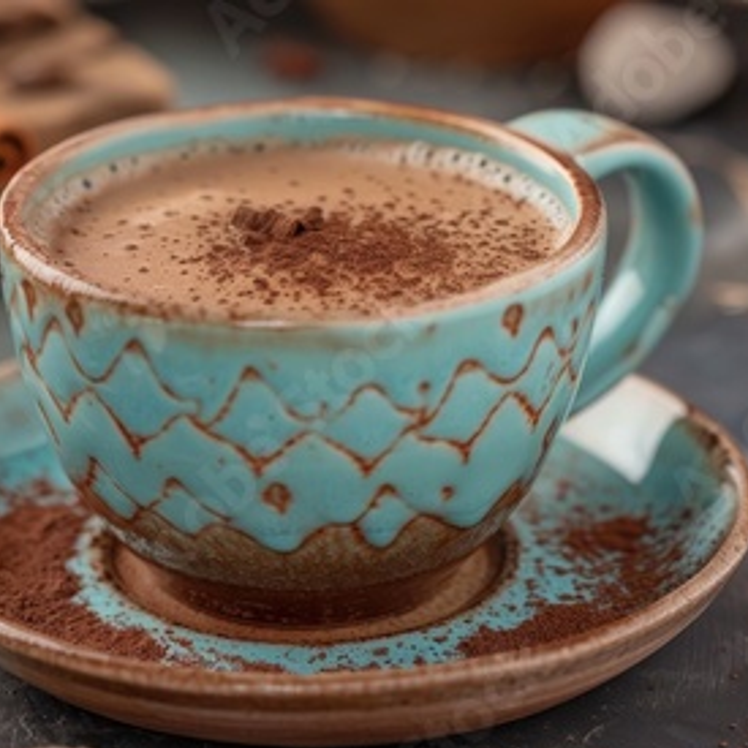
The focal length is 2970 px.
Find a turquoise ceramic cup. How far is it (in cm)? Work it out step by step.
Location: (338, 393)
Edge pixels: (55, 442), (692, 273)
Span in pixels = √((692 - 55)² + (442 - 273)²) = 659 px
True span ≈ 10.3 cm
Distance = focal length · true span / span in pixels = 2970 · 10.3 / 659 = 46.4 cm
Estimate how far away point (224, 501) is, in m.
0.464
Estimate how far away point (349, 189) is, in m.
0.508
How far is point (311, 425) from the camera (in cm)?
45.4
